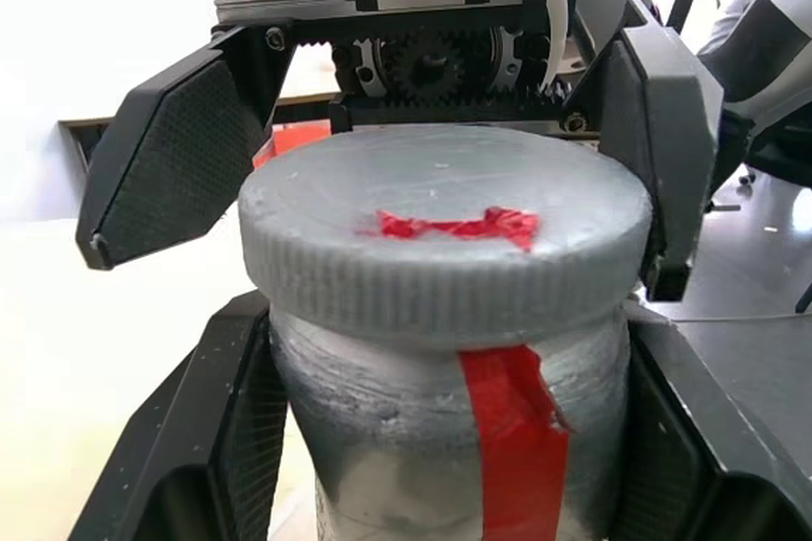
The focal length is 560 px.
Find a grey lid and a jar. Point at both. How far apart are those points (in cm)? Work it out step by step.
Grey lid: at (435, 288), depth: about 5.5 cm
Jar: at (435, 514), depth: about 6.6 cm
Difference across the image: about 2.8 cm
Depth difference = 6.6 - 5.5 = 1.1 cm
Distance = sqrt(difference across the image^2 + depth difference^2) = sqrt(2.8^2 + 1.1^2) = 3.0 cm
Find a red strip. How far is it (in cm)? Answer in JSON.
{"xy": [523, 437], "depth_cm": 6.1}
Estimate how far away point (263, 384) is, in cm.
7.5
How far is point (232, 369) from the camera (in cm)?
7.1
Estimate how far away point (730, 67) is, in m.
0.27
